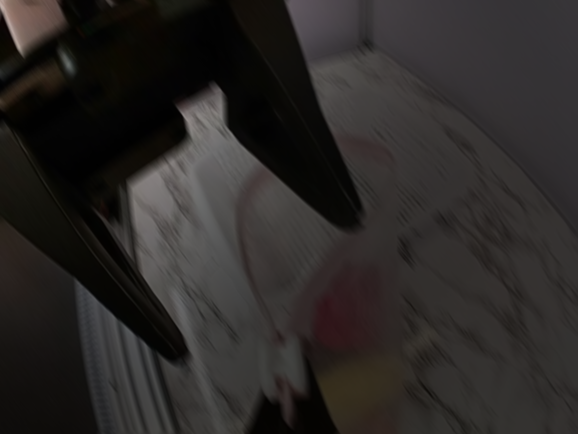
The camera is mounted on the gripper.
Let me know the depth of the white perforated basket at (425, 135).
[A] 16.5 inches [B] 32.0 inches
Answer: A
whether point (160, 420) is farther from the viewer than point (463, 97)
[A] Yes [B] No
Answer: B
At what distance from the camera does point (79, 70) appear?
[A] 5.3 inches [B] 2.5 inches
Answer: B
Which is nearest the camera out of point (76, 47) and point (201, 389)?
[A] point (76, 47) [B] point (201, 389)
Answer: A
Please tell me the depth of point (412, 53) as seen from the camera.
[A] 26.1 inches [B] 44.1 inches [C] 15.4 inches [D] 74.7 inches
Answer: A
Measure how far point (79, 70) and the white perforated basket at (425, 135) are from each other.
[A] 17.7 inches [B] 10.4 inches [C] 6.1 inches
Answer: A
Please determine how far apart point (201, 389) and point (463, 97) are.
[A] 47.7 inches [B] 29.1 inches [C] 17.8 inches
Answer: B
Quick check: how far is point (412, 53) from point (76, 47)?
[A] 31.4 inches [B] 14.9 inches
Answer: A
